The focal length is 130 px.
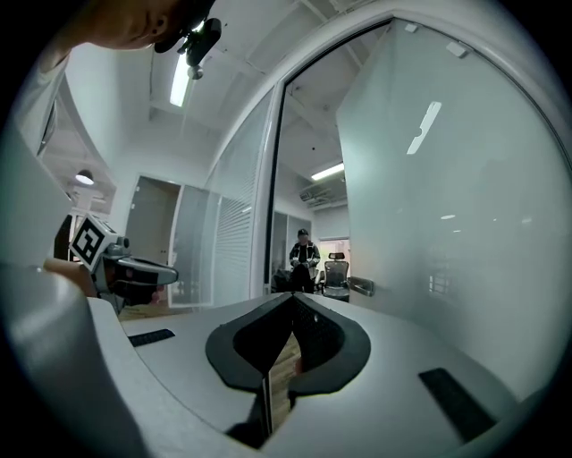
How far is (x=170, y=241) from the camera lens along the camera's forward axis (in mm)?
1947

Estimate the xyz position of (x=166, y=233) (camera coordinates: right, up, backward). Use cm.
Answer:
(-222.3, -13.2, -196.3)

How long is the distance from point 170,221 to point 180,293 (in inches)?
52.92

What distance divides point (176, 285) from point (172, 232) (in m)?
0.975

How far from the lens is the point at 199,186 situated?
2.333 metres

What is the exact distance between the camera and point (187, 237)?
215.1 cm

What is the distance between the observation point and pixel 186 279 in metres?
2.027

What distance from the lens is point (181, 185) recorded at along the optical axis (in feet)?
6.938

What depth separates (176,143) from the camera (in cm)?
195.7

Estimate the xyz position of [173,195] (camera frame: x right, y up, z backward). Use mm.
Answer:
(-2167, 590, -2060)

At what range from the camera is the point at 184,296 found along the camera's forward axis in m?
1.945

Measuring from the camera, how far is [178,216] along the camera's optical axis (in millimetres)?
2076

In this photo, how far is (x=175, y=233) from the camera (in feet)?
6.661

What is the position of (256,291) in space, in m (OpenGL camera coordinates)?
(-0.134, -0.272, -0.529)
